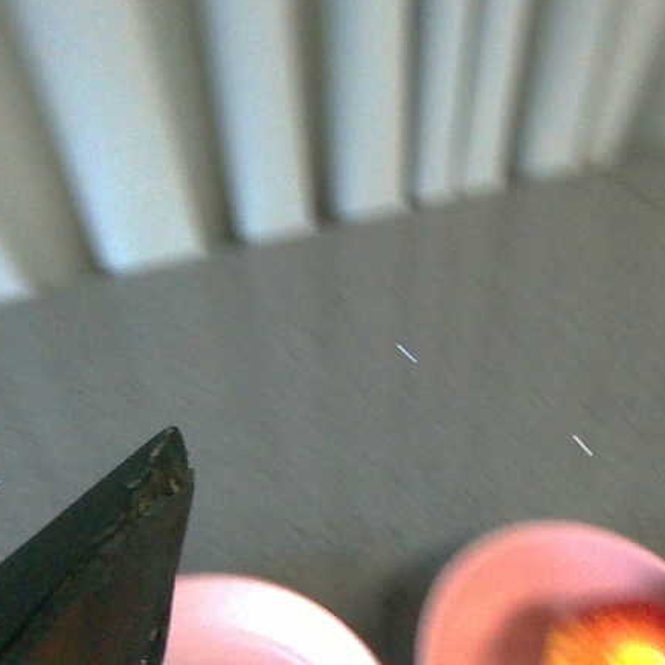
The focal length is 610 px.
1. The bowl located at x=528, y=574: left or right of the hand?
Right
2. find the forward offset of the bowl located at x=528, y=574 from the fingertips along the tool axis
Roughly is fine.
About 4 inches
